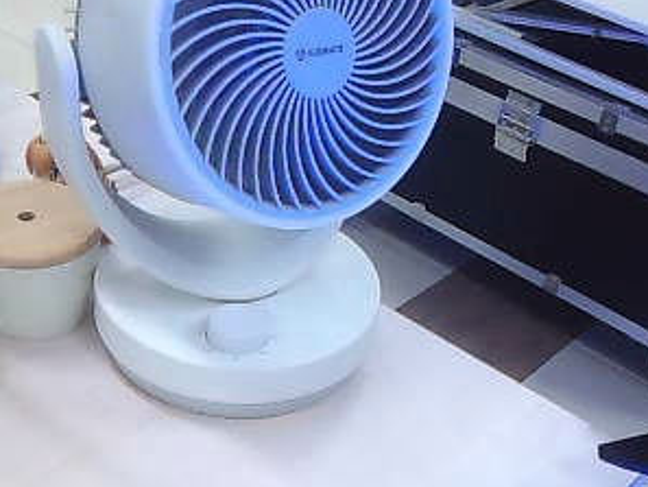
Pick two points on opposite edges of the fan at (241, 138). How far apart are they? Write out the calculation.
True size ≈ 23.1 cm
Opposite edges: (49, 138), (426, 138)
Size in pixels = 426 - 49 = 377 px
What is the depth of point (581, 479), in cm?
65.4
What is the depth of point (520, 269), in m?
1.963
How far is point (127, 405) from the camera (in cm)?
67.4
